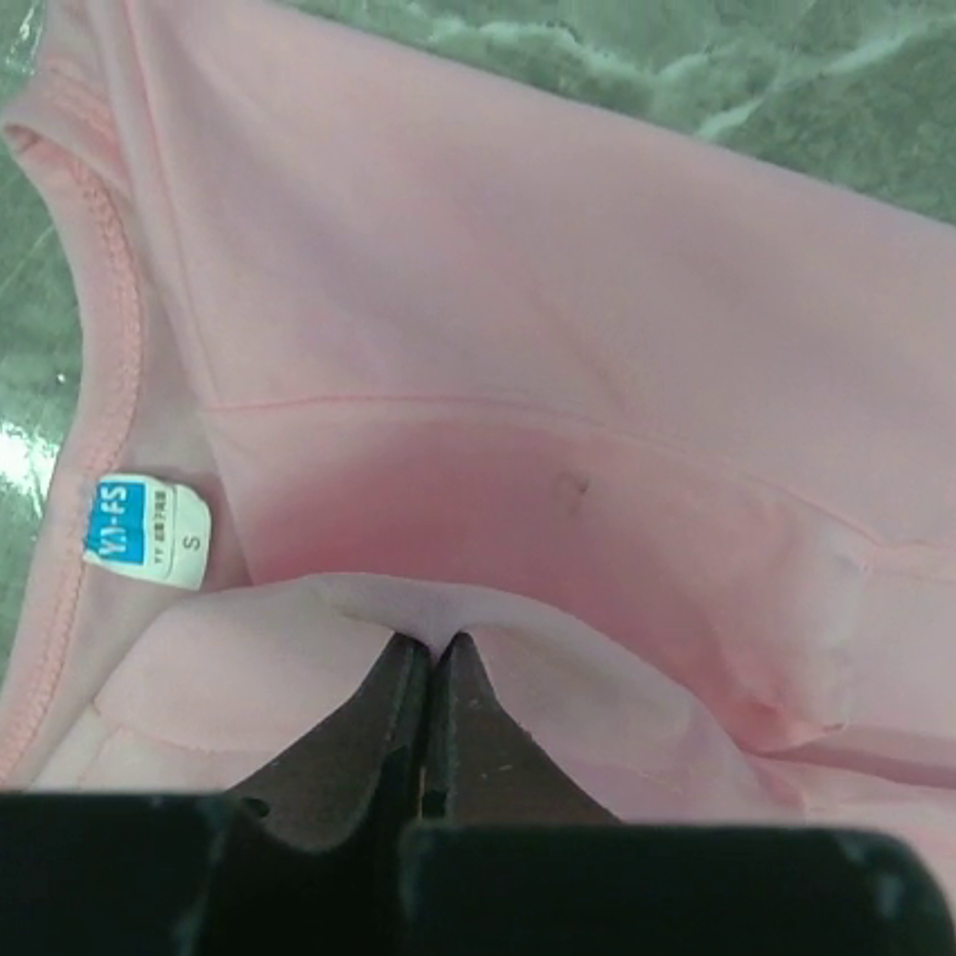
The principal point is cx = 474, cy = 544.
Question: Determine the 3D coordinates of the size label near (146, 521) in the camera frame, defined as x right, y down, z forward, and express them in mm.
Answer: (-77, -5, 207)

